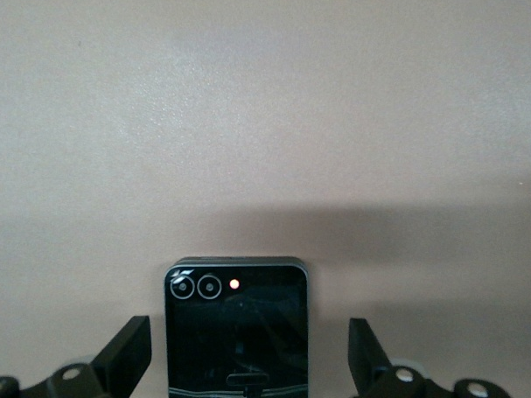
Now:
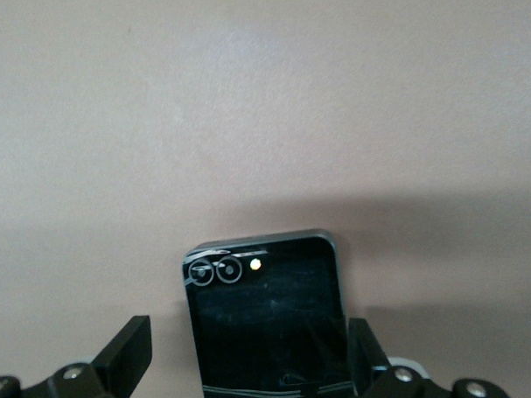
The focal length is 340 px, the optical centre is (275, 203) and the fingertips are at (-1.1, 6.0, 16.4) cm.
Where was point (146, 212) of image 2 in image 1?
[86, 218]
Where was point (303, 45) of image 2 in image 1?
[243, 75]
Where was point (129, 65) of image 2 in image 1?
[77, 76]
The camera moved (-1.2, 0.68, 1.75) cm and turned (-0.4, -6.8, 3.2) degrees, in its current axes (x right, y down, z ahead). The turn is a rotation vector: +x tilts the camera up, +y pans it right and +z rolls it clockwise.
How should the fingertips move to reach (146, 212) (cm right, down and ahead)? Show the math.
Same point in image 1: (86, 218)
Lens distortion: small
With the camera's turn undone = (86, 218) rotated by (0.4, 6.8, -3.2) degrees = (137, 224)
Shift in y = 224 - 212 = 12 px
Pixels from centre = 224 - 203 = 21 px
Depth = (focal length × move down - pixels from centre × move ahead) / shift = (340 × 0.68 - 21 × 1.75) / 12 = (231.2 - 36.75) / 12 = 194.45 / 12 = 16.2 cm
Right of the camera = (x - centre x) × depth / focal length = (146 - 275) × 16.2 / 340 = -6.1 cm
Down from the camera = (y - centre y) × depth / focal length = (212 - 203) × 16.2 / 340 = 0.4 cm
From the fingertips = (right, down, depth) - fingertips = (-6.1, 0.4, 16.2) - (-1.1, 6.0, 16.4) = (-5.0, -5.6, -0.2) cm
Would the fingertips close on that exact spot? no
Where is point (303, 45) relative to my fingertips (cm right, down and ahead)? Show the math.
Same point in image 1: (243, 75)
Lens distortion: small
With the camera's turn undone = (243, 75) rotated by (0.4, 6.8, -3.2) degrees = (276, 74)
Shift in y = 74 - 45 = 29 px
Pixels from centre = 74 - 203 = -129 px
Depth = (focal length × move down - pixels from centre × move ahead) / shift = (340 × 0.68 - (-129) × 1.75) / 29 = (231.2 - (-225.75)) / 29 = 456.95 / 29 = 15.8 cm
Right of the camera = (x - centre x) × depth / focal length = (303 - 275) × 15.8 / 340 = 1.3 cm
Down from the camera = (y - centre y) × depth / focal length = (45 - 203) × 15.8 / 340 = -7.3 cm
From the fingertips = (right, down, depth) - fingertips = (1.3, -7.3, 15.8) - (-1.1, 6.0, 16.4) = (2.4, -13.3, -0.6) cm
Would the fingertips close on that exact spot? no
